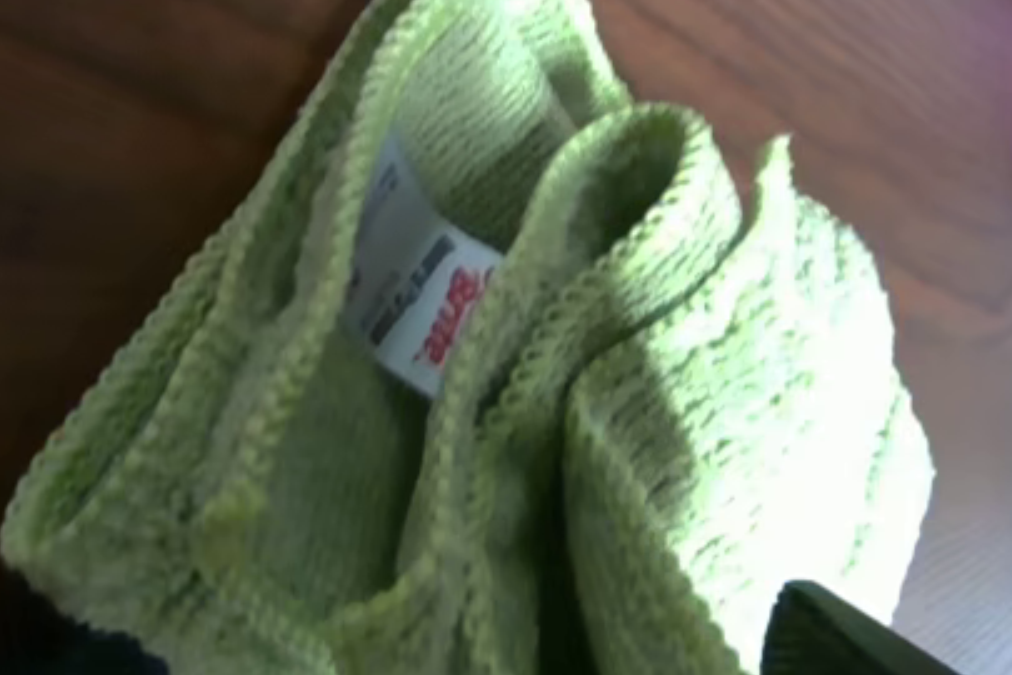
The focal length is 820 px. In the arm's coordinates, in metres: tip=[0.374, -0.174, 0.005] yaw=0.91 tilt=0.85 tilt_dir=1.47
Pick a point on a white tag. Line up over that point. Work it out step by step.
White tag: pixel (421, 271)
Spot straight below the gripper: (443, 618)
Error right in the picture ≈ 0.009 m, after correcting for the viewing angle (in raw pixels, the point is left of the landing spot)
Error up in the picture ≈ 0.041 m
Picture right, in the arm's axes = (cos(yaw), sin(yaw)) = (cos(0.91), sin(0.91)) = (0.614, 0.790)
Picture up, in the arm's axes = (-sin(yaw), cos(yaw)) = (-0.790, 0.614)
Move = error right * picture right + error up * picture up = 0.009 * (0.614, 0.790) + 0.041 * (-0.790, 0.614) = (-0.027, 0.032) m
New position = tip + move = (0.374, -0.174) + (-0.027, 0.032) = (0.347, -0.142) m
Distance to move = sqrt((-0.027)^2 + 0.032^2) = 0.042 m
Already lined up (within 0.02 m)? 0.042 >= 0.02, so no
